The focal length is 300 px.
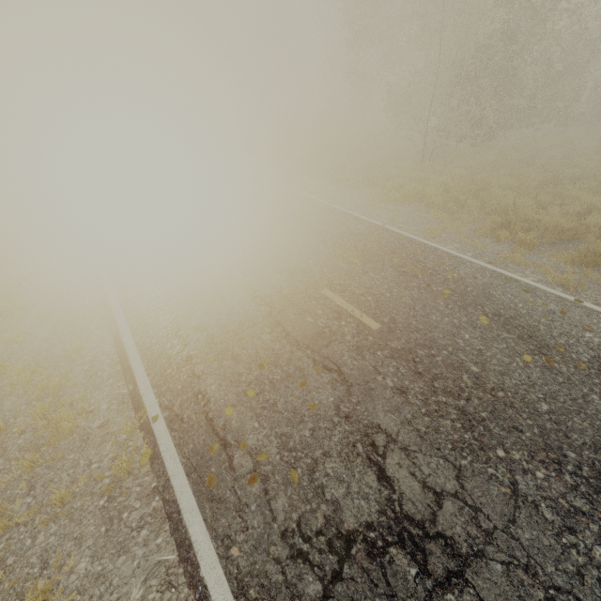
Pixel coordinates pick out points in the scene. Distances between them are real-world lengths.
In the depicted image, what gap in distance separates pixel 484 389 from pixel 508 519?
1586 millimetres

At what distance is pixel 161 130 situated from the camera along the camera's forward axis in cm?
3048

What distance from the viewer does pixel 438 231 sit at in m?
8.79

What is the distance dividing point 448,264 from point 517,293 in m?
1.51

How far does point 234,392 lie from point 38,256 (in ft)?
27.8

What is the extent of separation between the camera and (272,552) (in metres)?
2.92

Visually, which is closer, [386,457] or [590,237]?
[386,457]

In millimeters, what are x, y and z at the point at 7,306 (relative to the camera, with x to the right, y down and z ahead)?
(-6332, 132, 6484)

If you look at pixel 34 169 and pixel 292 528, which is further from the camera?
pixel 34 169

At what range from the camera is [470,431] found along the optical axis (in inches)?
145

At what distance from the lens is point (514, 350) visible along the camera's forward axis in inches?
185

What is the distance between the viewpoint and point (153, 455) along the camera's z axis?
384cm

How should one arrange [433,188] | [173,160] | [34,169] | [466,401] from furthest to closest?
1. [34,169]
2. [173,160]
3. [433,188]
4. [466,401]

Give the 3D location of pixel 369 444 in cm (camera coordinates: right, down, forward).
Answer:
(84, 175, 365)

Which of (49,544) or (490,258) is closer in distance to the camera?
(49,544)

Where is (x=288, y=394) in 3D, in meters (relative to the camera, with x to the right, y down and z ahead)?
(-0.17, 1.35, 4.29)

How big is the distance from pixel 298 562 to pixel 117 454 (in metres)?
2.62

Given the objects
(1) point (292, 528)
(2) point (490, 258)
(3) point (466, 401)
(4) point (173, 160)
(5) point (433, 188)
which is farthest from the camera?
(4) point (173, 160)

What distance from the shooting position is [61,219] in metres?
11.2

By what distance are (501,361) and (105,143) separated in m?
29.8

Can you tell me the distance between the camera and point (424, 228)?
888cm

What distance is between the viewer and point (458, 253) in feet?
24.5
